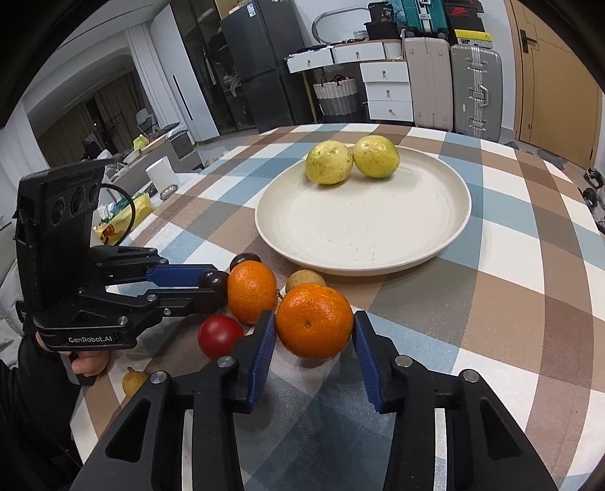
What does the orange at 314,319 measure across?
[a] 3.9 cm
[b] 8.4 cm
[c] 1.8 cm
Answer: [a]
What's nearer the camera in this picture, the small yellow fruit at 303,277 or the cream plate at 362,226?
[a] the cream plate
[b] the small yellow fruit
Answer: [b]
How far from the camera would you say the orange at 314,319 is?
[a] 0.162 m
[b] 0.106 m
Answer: [b]
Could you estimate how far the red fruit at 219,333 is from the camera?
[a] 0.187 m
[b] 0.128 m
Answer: [b]
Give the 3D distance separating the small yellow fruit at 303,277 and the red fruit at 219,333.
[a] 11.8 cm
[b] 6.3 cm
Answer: [b]
